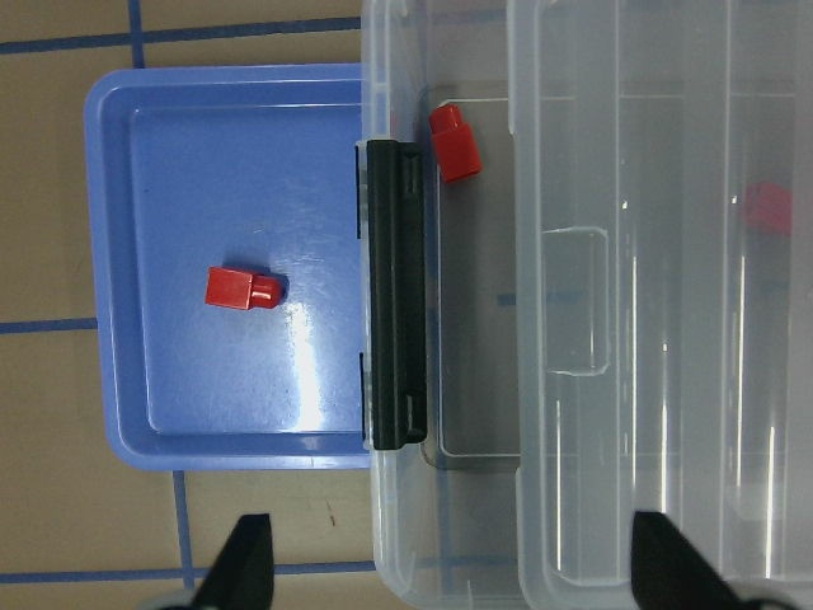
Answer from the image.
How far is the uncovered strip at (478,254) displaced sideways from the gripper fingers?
4.6 cm to the right
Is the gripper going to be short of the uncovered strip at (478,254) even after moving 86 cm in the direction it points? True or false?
false
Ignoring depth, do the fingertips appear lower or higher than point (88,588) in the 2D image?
higher
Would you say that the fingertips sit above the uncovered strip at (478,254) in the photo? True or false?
false
